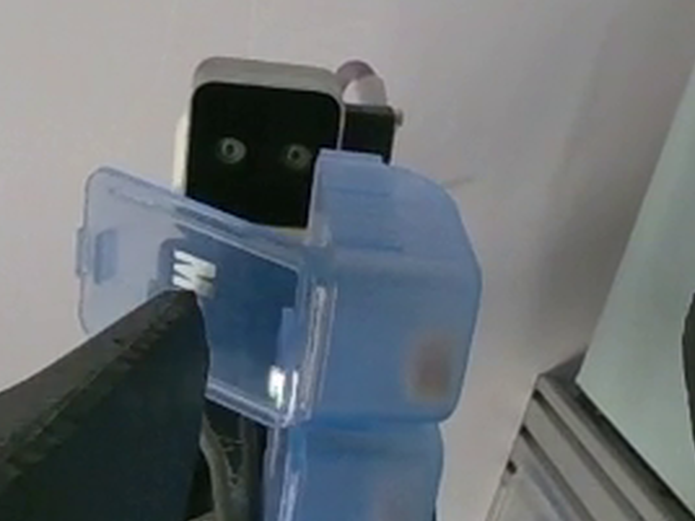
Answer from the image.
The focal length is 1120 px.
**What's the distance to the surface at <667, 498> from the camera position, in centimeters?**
64.2 cm.

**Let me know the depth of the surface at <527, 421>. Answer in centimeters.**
83.3 cm.

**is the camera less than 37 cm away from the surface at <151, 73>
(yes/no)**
No.

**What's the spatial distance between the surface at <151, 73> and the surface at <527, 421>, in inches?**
14.6 in.

